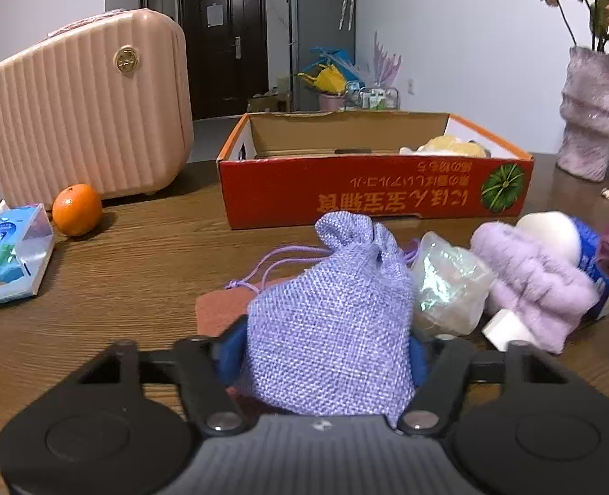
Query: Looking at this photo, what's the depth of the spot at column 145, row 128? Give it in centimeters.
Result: Approx. 34.2 cm
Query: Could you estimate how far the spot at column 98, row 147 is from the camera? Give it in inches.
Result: Approx. 13.4 in
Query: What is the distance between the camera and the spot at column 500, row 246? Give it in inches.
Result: Approx. 7.5 in
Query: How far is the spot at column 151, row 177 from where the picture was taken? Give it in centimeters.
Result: Approx. 37.5 cm
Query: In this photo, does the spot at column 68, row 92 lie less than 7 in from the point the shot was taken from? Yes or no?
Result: No
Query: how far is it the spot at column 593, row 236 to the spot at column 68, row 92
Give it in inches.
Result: Approx. 21.5 in
